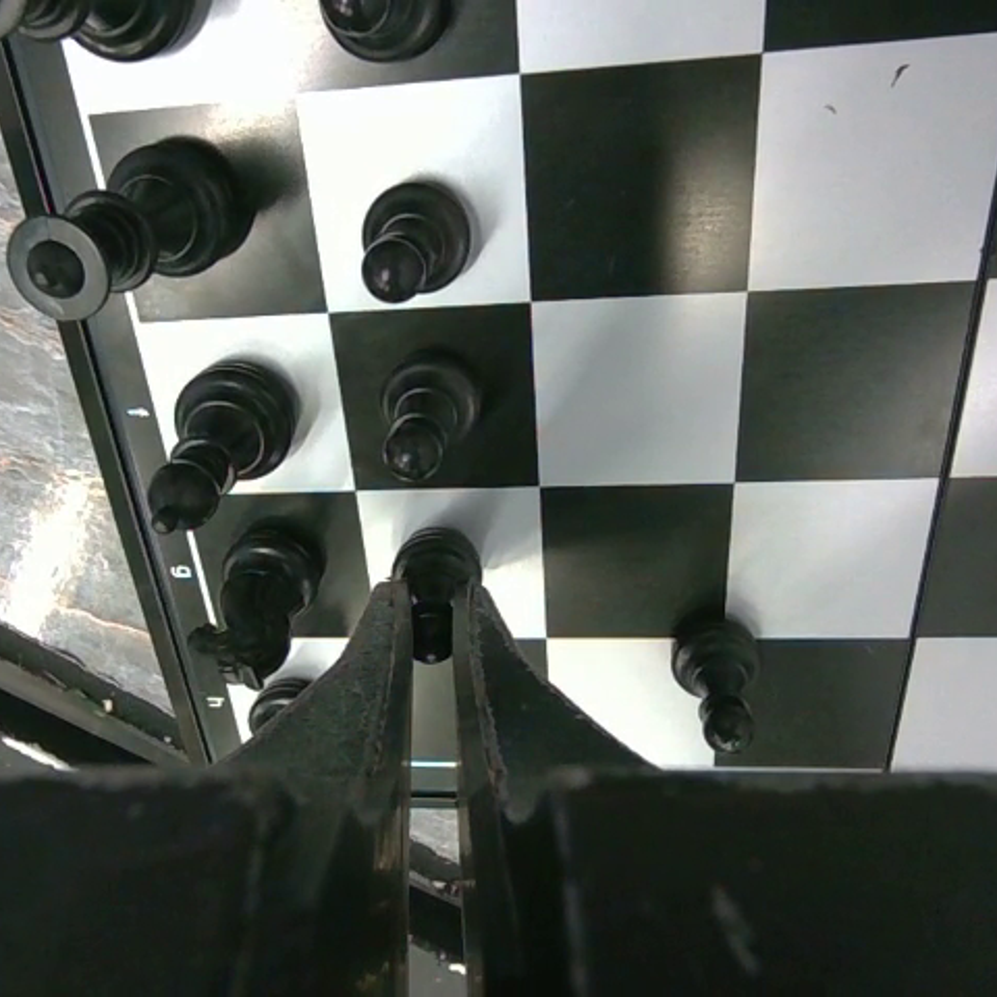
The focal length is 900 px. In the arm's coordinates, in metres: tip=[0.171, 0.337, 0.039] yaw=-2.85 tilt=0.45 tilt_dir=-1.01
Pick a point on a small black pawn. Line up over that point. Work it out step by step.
Small black pawn: pixel (435, 561)
Going straight down, the gripper lands at: (444, 567)
Error right in the picture ≈ -0.001 m
Error up in the picture ≈ 0.003 m
Picture right, in the arm's axes = (cos(yaw), sin(yaw)) = (cos(-2.85), sin(-2.85)) = (-0.958, -0.287)
Picture up, in the arm's axes = (-sin(yaw), cos(yaw)) = (0.287, -0.958)
Move = error right · picture right + error up · picture up = -0.001 · (-0.958, -0.287) + 0.003 · (0.287, -0.958) = (0.002, -0.003) m
Goal = tip + move = (0.171, 0.337) + (0.002, -0.003) = (0.173, 0.334) m
Distance to move = √(0.002² + (-0.003)²) = 0.004 m
Lined up already (within 0.02 m)? 0.004 < 0.02, so yes
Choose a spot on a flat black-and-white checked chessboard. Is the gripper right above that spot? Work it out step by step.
Flat black-and-white checked chessboard: pixel (858, 395)
Going straight down, the gripper lands at: (444, 567)
Error right in the picture ≈ 0.065 m
Error up in the picture ≈ 0.036 m
Picture right, in the arm's axes = (cos(yaw), sin(yaw)) = (cos(-2.85), sin(-2.85)) = (-0.958, -0.287)
Picture up, in the arm's axes = (-sin(yaw), cos(yaw)) = (0.287, -0.958)
Move = error right · picture right + error up · picture up = 0.065 · (-0.958, -0.287) + 0.036 · (0.287, -0.958) = (-0.052, -0.053) m
Goal = tip + move = (0.171, 0.337) + (-0.052, -0.053) = (0.119, 0.284) m
Distance to move = √((-0.052)² + (-0.053)²) = 0.074 m
Lined up (within 0.02 m)? 0.074 ≥ 0.02, so no
